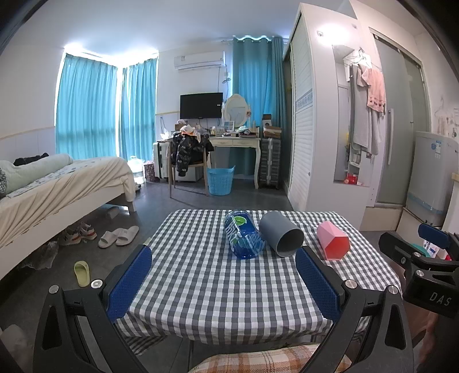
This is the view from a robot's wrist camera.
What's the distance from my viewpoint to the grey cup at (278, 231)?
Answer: Approx. 33.8 cm.
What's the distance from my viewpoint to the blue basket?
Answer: Approx. 210.2 cm.
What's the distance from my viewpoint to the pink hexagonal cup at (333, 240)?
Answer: Approx. 30.3 cm.
